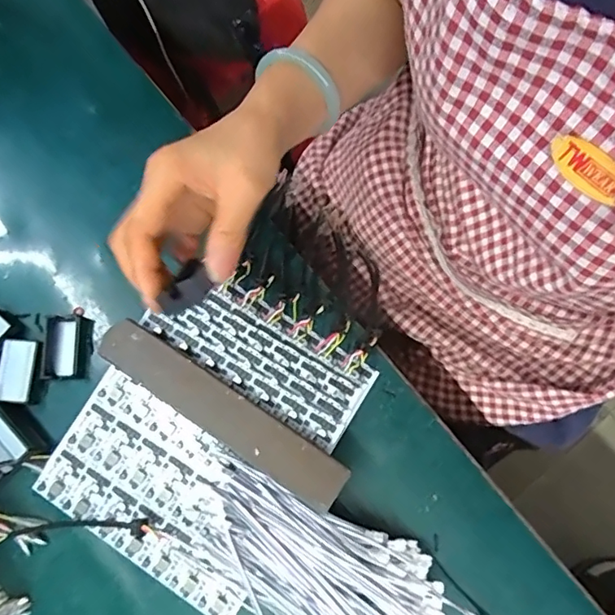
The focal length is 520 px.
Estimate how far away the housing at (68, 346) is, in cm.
43.2
